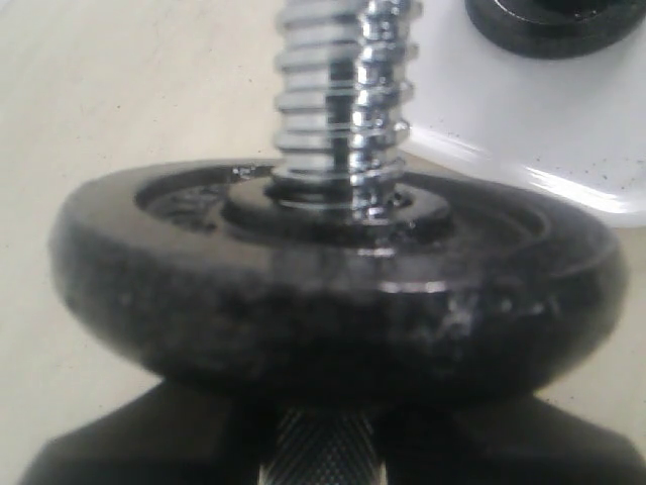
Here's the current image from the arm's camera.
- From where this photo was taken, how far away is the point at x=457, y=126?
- 268 mm
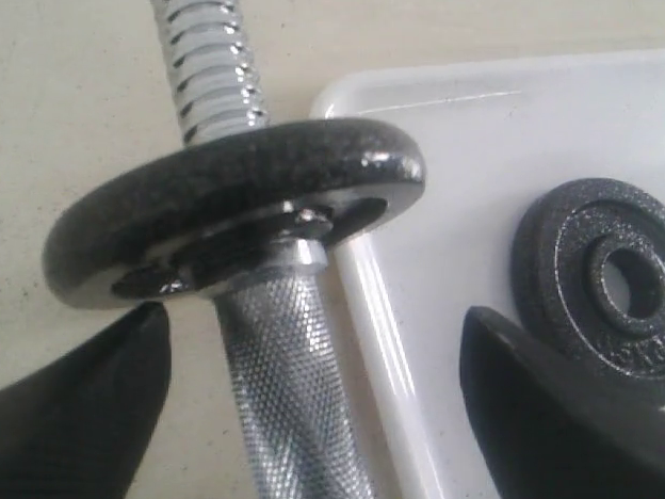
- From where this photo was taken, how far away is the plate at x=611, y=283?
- 220 mm
